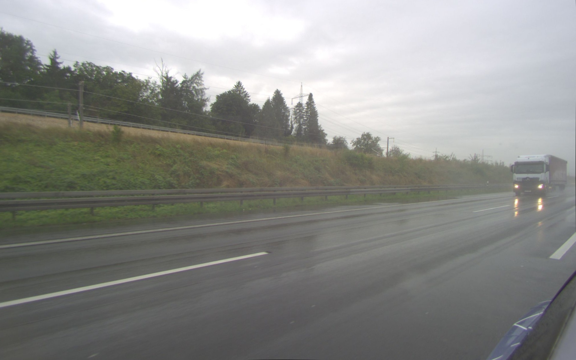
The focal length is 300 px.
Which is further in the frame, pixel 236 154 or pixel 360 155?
pixel 360 155

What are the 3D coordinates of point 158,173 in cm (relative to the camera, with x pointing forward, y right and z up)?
(1496, -632, 16)

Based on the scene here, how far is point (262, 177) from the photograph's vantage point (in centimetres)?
1932

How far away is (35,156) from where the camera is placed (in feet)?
41.9

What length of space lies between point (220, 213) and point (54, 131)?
1056 centimetres

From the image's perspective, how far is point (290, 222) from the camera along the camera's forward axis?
9539 millimetres

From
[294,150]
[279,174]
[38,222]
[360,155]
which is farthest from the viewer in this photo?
[360,155]

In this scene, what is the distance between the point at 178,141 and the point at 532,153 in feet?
112

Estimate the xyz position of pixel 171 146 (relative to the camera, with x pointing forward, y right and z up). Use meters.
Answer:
(18.65, -7.05, 1.81)

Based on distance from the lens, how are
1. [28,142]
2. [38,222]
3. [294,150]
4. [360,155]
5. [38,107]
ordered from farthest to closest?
[38,107] → [360,155] → [294,150] → [28,142] → [38,222]

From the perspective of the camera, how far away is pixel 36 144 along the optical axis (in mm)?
14165

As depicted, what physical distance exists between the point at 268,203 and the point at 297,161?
35.6 ft

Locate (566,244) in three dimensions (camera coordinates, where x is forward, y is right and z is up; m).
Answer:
(6.68, 6.34, -1.46)

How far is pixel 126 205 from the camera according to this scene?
12.4 metres

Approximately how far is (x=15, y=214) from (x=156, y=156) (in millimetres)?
8397

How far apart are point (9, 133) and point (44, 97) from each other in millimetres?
65439

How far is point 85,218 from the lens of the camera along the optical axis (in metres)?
9.55

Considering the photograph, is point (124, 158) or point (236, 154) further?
point (236, 154)

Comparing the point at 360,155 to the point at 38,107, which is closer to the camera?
the point at 360,155

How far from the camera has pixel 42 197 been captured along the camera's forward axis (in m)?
11.1

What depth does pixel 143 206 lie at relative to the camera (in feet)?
42.0

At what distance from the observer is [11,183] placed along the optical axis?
1103cm

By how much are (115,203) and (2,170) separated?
204 inches
